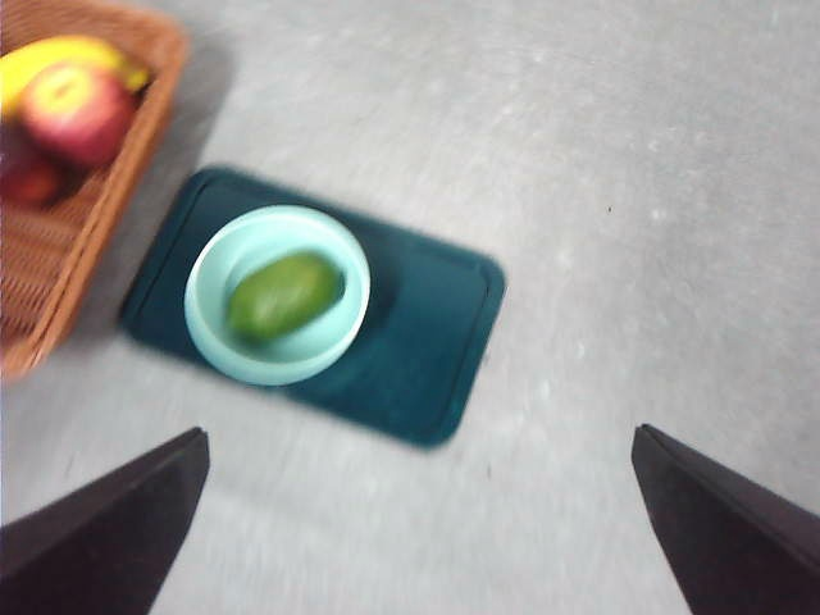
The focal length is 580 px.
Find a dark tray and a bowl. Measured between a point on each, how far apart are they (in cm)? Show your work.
Dark tray: pixel (402, 381), depth ~ 43.9 cm
Bowl: pixel (254, 240), depth ~ 41.0 cm
Difference in the image plane ~ 14.7 cm
Depth difference = 43.9 - 41.0 = 2.9 cm
Distance = sqrt(difference in the image plane**2 + depth difference**2) = sqrt(14.7**2 + 2.9**2) = 15.0 cm
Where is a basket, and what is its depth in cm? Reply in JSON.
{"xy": [53, 246], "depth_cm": 43.2}
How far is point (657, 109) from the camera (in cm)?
51.9
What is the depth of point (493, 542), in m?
0.417
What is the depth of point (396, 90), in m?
0.509
